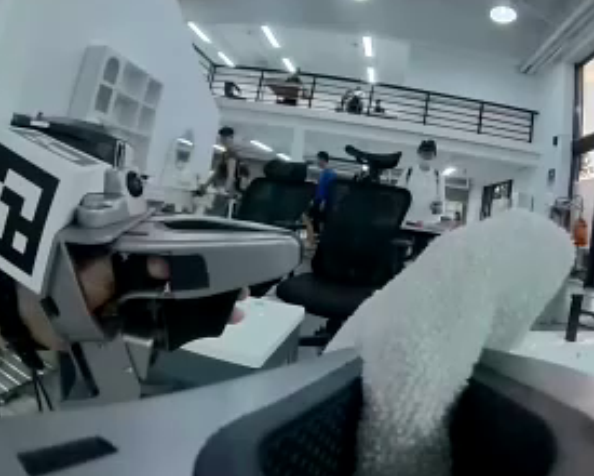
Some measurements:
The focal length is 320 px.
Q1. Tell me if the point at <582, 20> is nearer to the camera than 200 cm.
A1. no

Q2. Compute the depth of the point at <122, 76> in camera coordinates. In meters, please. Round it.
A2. about 3.27 m

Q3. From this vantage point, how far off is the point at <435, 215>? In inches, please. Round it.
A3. about 110 in

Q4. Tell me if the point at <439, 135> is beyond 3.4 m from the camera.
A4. yes

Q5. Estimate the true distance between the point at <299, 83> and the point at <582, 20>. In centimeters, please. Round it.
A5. about 634 cm

